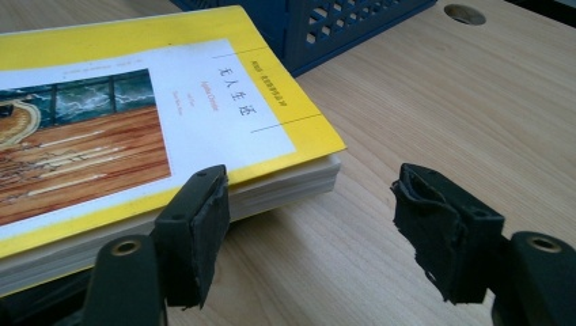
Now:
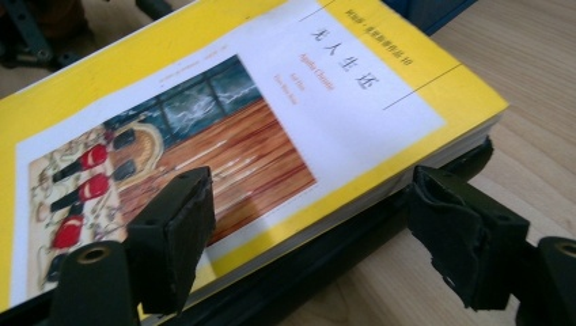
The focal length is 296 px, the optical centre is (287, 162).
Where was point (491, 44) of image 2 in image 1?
[344, 83]
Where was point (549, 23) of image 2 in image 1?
[379, 76]
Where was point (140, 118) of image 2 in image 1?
[26, 98]
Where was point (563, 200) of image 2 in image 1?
[384, 185]
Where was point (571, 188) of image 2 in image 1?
[389, 177]
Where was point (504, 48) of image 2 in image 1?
[352, 87]
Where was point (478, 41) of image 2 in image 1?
[336, 81]
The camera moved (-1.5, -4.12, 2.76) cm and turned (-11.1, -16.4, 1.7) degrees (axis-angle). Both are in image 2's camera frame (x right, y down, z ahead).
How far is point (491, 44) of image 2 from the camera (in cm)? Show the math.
Same point in image 1: (344, 83)
Lens distortion: small
Without the rotation = (344, 83) rotated by (11.1, 16.4, -1.7) degrees = (445, 1)
Parallax in x = 445 - 491 = -46 px
Pixels from centre = 445 - 287 = 158 px
Depth = (focal length * move right - pixels from centre * move ahead) / parallax = (296 * (-1.5) - 158 * 2.76) / (-46) = (-444 - 436.08) / (-46) = -880.08 / (-46) = 19.1 cm
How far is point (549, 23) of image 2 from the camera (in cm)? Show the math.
Same point in image 1: (379, 76)
Lens distortion: small
Without the rotation = (379, 76) rotated by (11.1, 16.4, -1.7) degrees = (494, -16)
Parallax in x = 494 - 549 = -55 px
Pixels from centre = 494 - 287 = 207 px
Depth = (focal length * move right - pixels from centre * move ahead) / parallax = (296 * (-1.5) - 207 * 2.76) / (-55) = (-444 - 571.32) / (-55) = -1015.32 / (-55) = 18.5 cm
